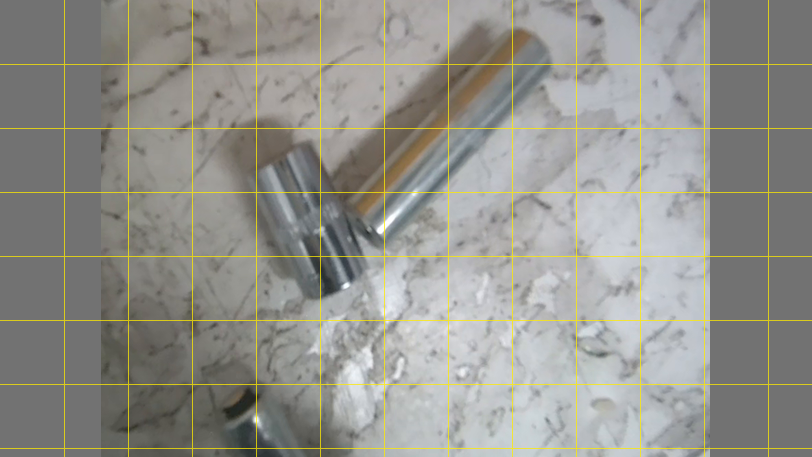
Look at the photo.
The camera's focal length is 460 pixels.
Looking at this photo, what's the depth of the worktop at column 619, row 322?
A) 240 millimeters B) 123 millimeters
B) 123 millimeters
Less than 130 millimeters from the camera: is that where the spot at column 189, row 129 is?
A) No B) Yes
B) Yes
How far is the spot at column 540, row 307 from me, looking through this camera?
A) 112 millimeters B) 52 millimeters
A) 112 millimeters
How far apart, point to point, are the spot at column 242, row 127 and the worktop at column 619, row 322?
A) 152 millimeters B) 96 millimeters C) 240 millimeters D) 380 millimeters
B) 96 millimeters
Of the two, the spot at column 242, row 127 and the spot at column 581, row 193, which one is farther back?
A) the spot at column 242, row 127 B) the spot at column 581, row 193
B) the spot at column 581, row 193
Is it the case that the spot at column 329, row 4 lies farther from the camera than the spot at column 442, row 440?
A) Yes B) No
B) No
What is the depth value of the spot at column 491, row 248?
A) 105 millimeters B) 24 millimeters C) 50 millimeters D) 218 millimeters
A) 105 millimeters
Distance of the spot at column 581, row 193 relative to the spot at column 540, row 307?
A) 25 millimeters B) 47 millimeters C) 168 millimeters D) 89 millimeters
A) 25 millimeters
